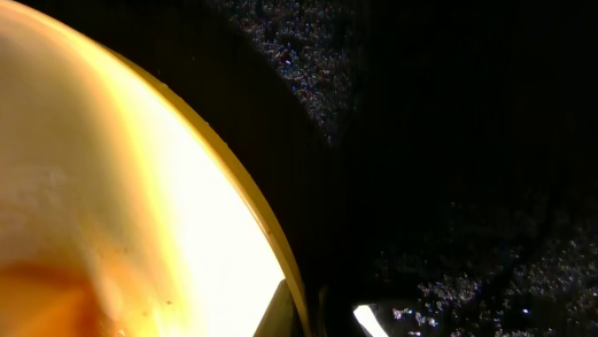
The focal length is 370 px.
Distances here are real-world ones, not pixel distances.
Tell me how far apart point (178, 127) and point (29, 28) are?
52 mm

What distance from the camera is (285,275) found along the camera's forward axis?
3.58 inches

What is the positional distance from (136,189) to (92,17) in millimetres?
48

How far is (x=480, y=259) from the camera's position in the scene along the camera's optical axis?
8.5 cm

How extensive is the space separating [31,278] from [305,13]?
0.422 feet

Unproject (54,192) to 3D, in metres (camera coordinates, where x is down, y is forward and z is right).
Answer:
(0.008, 0.120, -0.080)

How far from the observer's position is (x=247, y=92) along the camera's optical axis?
0.092 m

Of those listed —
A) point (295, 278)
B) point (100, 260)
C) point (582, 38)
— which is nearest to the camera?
point (582, 38)

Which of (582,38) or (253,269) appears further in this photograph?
(253,269)

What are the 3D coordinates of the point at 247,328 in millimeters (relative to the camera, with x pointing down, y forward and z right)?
(47, 109, -15)

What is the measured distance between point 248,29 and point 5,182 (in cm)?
10.2

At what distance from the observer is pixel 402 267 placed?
0.091 metres

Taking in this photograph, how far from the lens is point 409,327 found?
0.311 feet

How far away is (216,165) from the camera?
99 millimetres

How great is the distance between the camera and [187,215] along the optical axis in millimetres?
108

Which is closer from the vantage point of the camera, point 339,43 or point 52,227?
point 339,43

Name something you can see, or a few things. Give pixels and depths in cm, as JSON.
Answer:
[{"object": "black tray", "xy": [486, 137], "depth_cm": 7.7}, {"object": "sponge", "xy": [33, 315], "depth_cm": 12.4}]

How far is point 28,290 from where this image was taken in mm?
128
